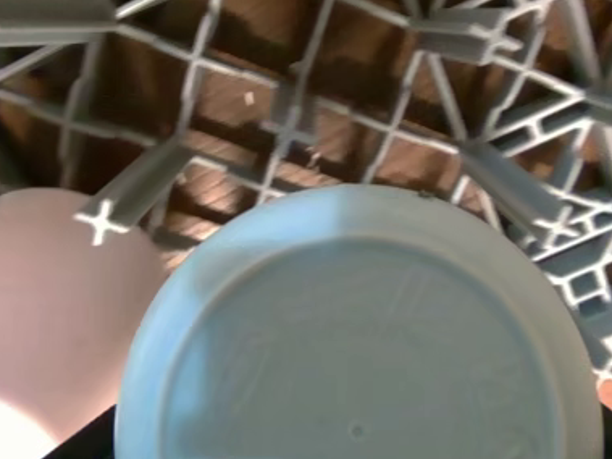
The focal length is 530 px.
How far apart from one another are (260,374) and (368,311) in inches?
0.69

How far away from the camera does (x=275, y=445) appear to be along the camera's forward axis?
2.88 inches

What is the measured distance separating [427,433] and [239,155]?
0.167 metres

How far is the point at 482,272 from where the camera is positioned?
7.3cm

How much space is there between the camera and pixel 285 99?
7.89 inches

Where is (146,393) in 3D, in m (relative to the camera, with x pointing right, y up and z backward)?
(-0.022, -0.023, -0.076)

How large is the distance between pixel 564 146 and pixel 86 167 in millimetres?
194

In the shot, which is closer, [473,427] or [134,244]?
[473,427]

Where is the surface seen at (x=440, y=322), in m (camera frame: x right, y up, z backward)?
(0.019, -0.013, -0.073)

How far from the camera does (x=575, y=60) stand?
0.192 metres

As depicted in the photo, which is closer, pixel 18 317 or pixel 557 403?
pixel 557 403

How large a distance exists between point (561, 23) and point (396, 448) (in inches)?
7.16

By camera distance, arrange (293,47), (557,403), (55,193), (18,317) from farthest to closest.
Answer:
(293,47)
(55,193)
(18,317)
(557,403)

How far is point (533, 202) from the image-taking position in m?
0.142

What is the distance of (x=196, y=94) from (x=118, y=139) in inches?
1.41

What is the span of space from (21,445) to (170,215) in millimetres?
164

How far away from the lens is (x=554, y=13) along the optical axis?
189 mm

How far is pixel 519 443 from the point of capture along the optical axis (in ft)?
0.230

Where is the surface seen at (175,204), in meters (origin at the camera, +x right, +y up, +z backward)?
(-0.056, 0.011, -0.233)

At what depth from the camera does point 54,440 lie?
0.276ft

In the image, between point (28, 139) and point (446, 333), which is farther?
point (28, 139)

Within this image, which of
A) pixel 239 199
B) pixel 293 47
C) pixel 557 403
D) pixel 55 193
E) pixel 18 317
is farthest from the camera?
pixel 239 199

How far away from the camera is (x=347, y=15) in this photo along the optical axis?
19.7 centimetres
